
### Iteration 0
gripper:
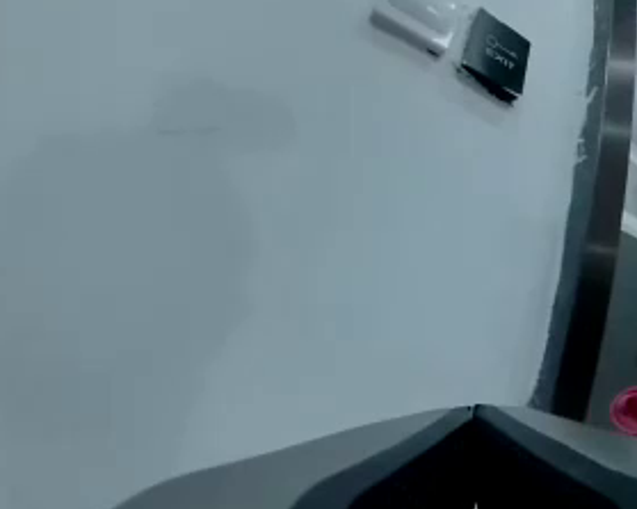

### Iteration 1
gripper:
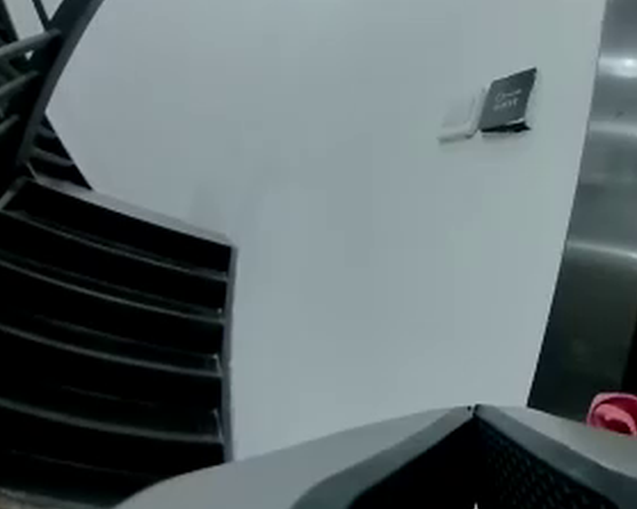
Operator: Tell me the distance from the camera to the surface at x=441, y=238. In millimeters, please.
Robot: Looks like 448 mm.

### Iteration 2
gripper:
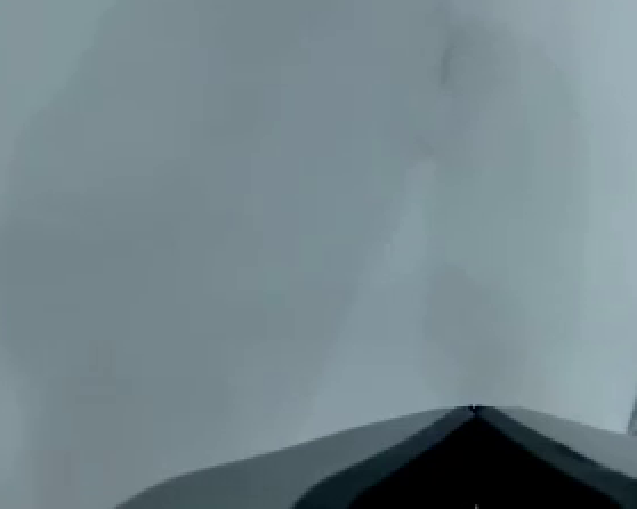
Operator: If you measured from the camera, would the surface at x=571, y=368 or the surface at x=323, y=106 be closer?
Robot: The surface at x=323, y=106 is closest.
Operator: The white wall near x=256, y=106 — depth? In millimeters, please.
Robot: Estimated at 182 mm.

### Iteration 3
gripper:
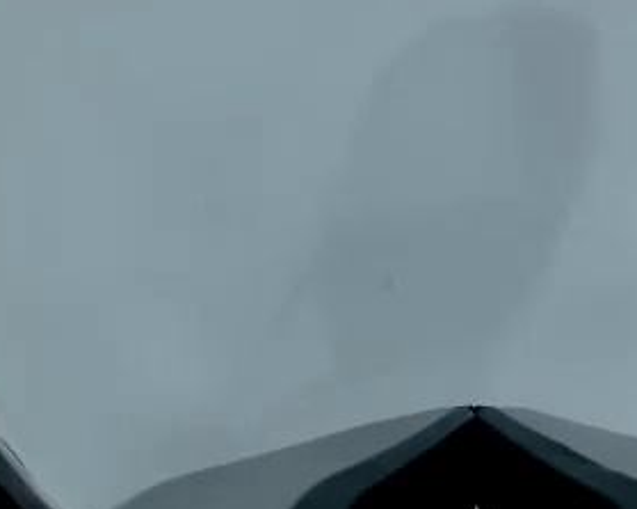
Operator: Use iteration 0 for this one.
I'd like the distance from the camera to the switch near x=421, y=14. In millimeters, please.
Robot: The depth is 287 mm.
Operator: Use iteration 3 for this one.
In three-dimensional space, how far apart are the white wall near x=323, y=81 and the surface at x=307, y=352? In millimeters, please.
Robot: approx 235 mm
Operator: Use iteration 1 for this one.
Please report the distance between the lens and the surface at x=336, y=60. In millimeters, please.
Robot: Around 1172 mm.
